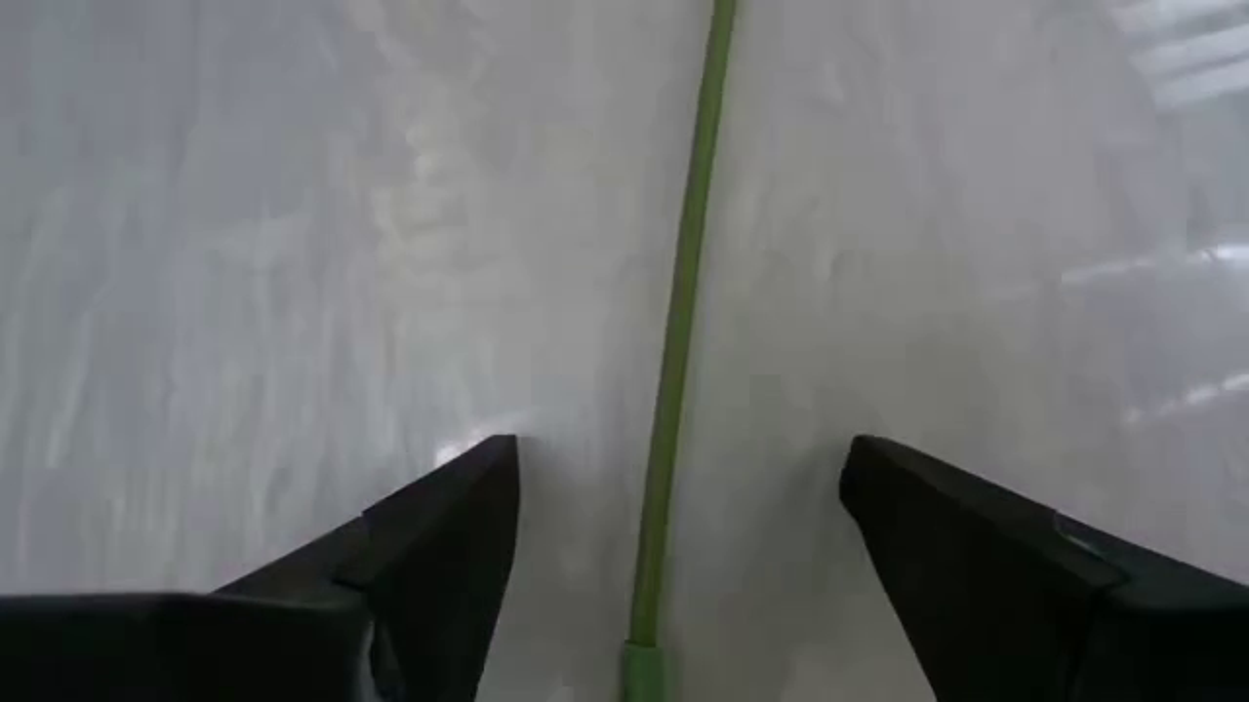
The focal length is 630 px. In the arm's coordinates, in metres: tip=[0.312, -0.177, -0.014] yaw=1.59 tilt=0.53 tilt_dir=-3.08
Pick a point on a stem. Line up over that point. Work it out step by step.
Stem: at (678, 371)
Where the gripper would land: (689, 467)
Gap right in the image ≈ -0.002 m
Gap up in the image ≈ 0.017 m
Image right, in the arm's axes = (cos(yaw), sin(yaw)) = (cos(1.59), sin(1.59)) = (-0.019, 1.000)
Image up, in the arm's axes = (-sin(yaw), cos(yaw)) = (-1.000, -0.019)
Move = gap right × image right + gap up × image up = -0.002 × (-0.019, 1.000) + 0.017 × (-1.000, -0.019) = (-0.017, -0.002) m
Target = tip + move = (0.312, -0.177) + (-0.017, -0.002) = (0.295, -0.179) m
Distance to move = √((-0.017)² + (-0.002)²) = 0.017 m
Lined up already (within 0.02 m)? 0.017 < 0.02, so yes
